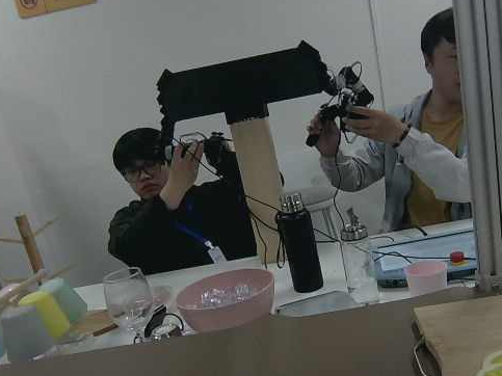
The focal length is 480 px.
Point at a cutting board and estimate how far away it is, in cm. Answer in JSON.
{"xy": [463, 330], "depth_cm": 57.2}
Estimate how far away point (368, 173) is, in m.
1.676
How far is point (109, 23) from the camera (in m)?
2.379
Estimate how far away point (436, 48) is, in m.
1.384
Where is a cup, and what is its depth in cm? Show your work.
Location: (425, 275)
Edges: (406, 281), (446, 271)
Apparent span = √((446 − 406)² + (281 − 271)²) = 41 px
True span ≈ 7.0 cm
Distance from the camera = focal length × true span / apparent span = 480 × 7.0 / 41 = 82.0 cm
